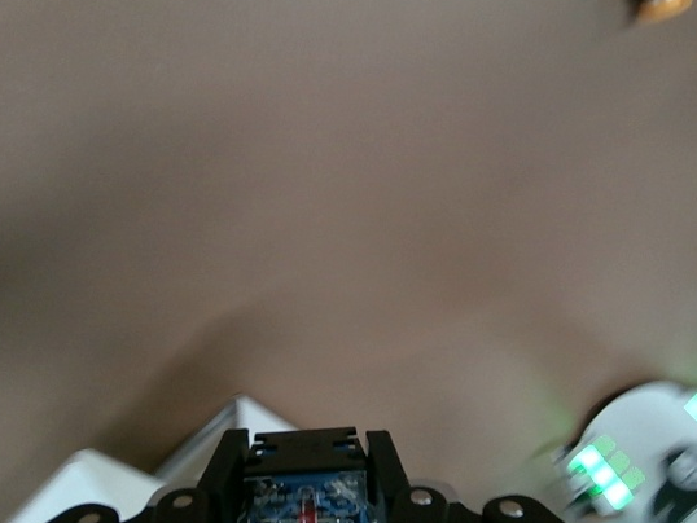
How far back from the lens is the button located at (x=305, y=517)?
Roughly 133mm.
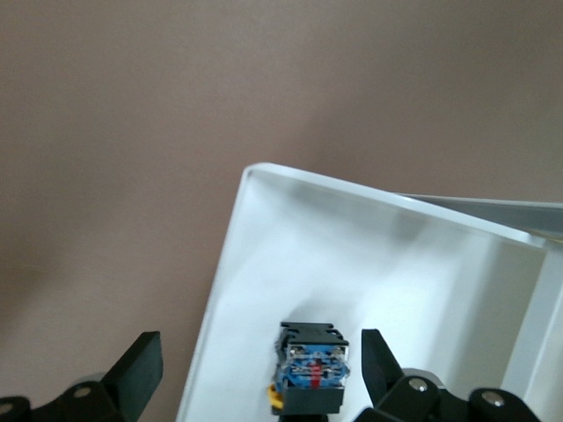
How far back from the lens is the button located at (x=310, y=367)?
Roughly 181mm.
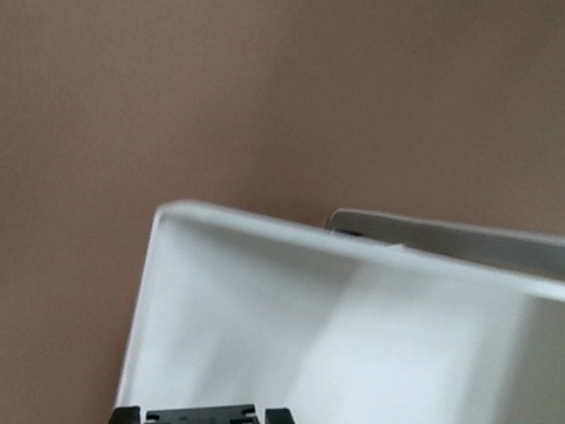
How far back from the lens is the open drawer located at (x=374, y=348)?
Roughly 235mm.
